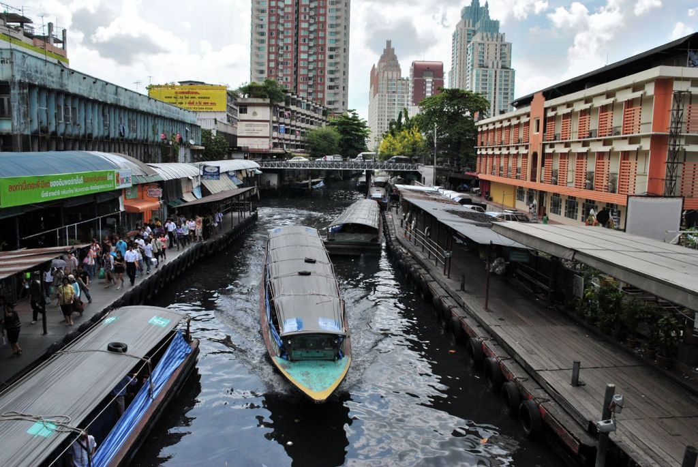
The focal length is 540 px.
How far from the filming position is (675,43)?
3064 centimetres

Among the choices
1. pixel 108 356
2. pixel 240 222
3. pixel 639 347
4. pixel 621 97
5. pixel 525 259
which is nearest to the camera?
pixel 108 356

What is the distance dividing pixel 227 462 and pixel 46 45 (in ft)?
210

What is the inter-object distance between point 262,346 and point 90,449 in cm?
1013

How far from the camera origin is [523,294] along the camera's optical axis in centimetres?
2220

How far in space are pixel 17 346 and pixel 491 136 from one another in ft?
181

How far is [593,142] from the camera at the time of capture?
36.5 m

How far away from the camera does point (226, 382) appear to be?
55.0 feet

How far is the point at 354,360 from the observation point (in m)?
18.7

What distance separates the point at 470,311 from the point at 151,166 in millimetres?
25023

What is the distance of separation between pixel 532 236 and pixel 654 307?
429 centimetres

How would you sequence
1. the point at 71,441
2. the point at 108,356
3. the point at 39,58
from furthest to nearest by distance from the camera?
1. the point at 39,58
2. the point at 108,356
3. the point at 71,441

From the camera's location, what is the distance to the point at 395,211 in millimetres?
59500

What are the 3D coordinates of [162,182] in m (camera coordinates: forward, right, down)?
(36.19, -12.46, -3.42)

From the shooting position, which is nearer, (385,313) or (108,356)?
(108,356)

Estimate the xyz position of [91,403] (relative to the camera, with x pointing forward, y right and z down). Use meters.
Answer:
(10.19, -4.84, 3.19)

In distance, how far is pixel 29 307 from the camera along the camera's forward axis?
63.0ft

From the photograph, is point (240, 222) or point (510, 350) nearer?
point (510, 350)

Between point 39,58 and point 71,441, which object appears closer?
point 71,441

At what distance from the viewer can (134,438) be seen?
11438 mm

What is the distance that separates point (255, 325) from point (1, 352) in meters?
9.01

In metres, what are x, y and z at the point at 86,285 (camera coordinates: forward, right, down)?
(20.81, -10.08, 1.99)

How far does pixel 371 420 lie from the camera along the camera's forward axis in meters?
14.6
